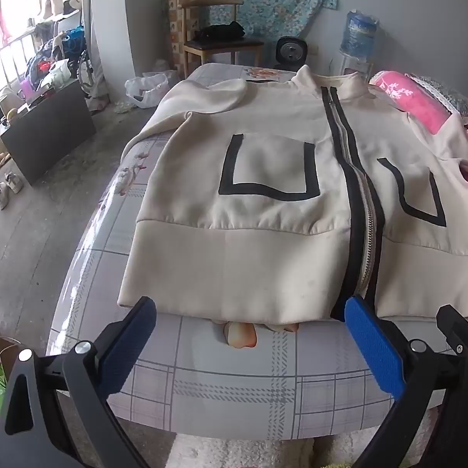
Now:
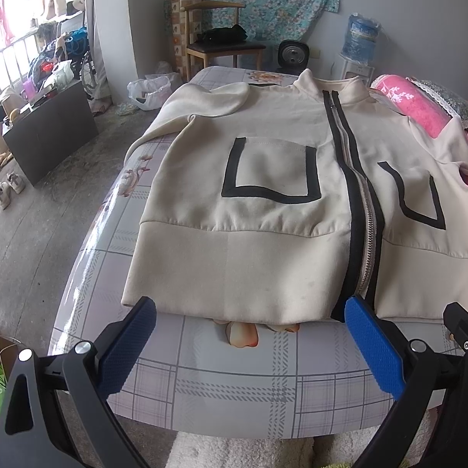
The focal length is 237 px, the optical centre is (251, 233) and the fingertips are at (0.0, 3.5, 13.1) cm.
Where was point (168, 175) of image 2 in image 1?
[165, 173]
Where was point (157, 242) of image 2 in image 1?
[154, 241]
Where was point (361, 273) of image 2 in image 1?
[361, 272]
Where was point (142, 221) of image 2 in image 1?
[138, 219]
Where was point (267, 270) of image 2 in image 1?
[265, 268]
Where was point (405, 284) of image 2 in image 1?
[405, 282]
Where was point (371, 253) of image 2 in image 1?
[371, 251]
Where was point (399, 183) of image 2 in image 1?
[399, 179]
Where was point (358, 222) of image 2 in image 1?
[357, 220]
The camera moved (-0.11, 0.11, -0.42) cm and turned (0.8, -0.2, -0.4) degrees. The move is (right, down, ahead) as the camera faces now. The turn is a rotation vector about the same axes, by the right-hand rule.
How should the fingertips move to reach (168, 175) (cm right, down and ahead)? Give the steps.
Same point in image 1: (165, 173)
Lens distortion: small
Without the rotation = (165, 173) rotated by (-0.8, 0.2, 0.4) degrees = (167, 176)
Shift in x = 167 − 168 = -1 px, too small to triangulate
Depth ≈ 27.0 cm
Right of the camera ≈ -10.1 cm
Down from the camera ≈ -7.1 cm
Offset = (right, down, depth) − fingertips = (-10.1, -7.1, 27.0) − (0.0, 3.5, 13.1) = (-10.1, -10.6, 13.9) cm
Is that point where the fingertips would close? no
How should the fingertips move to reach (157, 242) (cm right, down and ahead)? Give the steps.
Same point in image 1: (154, 241)
Lens distortion: small
Without the rotation = (154, 241) rotated by (-0.8, 0.2, 0.4) degrees = (155, 244)
Shift in x = 155 − 157 = -2 px, too small to triangulate
Depth ≈ 22.0 cm
Right of the camera ≈ -9.3 cm
Down from the camera ≈ 0.8 cm
Offset = (right, down, depth) − fingertips = (-9.3, 0.8, 22.0) − (0.0, 3.5, 13.1) = (-9.3, -2.7, 8.9) cm
Is that point where the fingertips would close? no
